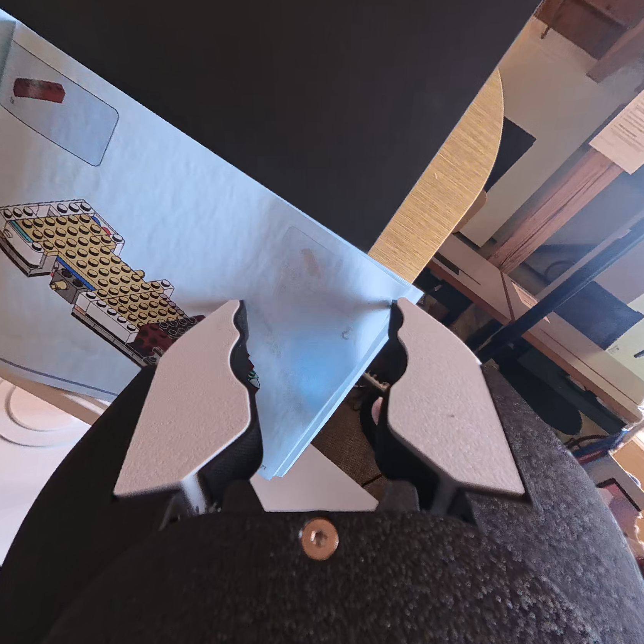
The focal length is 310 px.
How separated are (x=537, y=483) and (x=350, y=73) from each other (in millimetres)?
139

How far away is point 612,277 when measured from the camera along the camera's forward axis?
10.420 ft

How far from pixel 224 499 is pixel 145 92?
142 mm

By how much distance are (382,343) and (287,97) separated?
0.352 ft

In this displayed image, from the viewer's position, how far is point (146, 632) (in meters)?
0.040

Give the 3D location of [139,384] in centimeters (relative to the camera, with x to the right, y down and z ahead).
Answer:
(-4.9, 1.7, 8.3)

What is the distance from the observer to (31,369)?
143 mm

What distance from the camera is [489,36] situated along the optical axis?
4.43 inches

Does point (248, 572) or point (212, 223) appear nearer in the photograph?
point (248, 572)

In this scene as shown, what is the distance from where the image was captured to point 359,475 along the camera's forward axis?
4.143ft

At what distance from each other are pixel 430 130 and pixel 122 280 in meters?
0.140

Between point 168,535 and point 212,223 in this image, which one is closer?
point 168,535

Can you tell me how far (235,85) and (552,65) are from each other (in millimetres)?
5495

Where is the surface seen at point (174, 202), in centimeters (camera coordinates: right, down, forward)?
(-5.8, -4.7, 12.3)

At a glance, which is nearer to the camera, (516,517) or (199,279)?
(516,517)

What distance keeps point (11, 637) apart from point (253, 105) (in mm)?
148

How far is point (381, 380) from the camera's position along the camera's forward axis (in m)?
1.743

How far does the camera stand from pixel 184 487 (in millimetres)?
61

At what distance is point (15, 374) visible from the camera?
0.145 metres

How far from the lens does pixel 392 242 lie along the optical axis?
5.47 inches

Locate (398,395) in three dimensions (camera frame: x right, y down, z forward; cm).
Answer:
(2.0, 1.9, 8.1)
